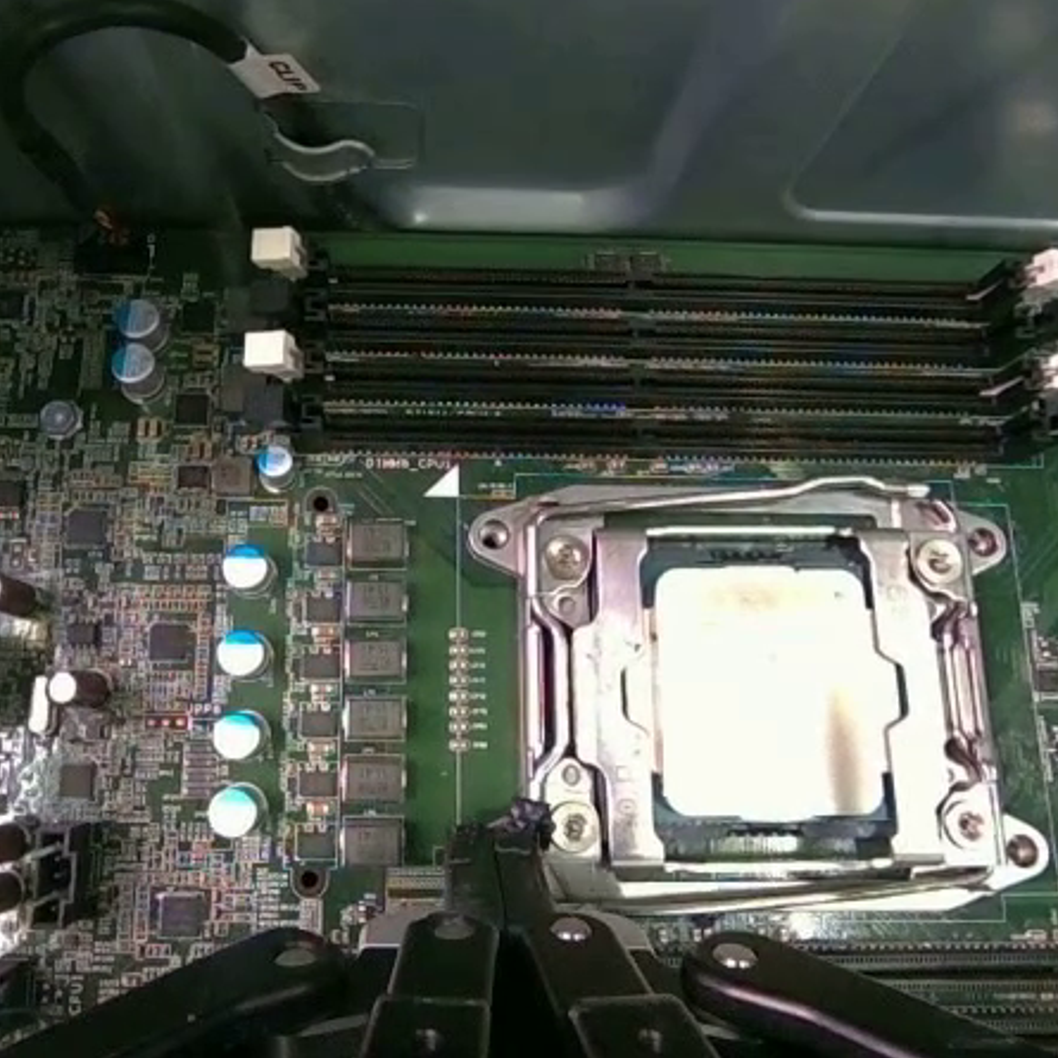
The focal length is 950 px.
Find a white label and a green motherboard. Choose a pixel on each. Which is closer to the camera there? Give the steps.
White label: pixel (274, 74), depth ≈ 15.2 cm
Green motherboard: pixel (120, 514), depth ≈ 17.6 cm
Comparison: 15.2 < 17.6
Closer: white label
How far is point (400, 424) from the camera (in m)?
0.180
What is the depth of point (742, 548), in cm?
17.4
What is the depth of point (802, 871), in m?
0.162
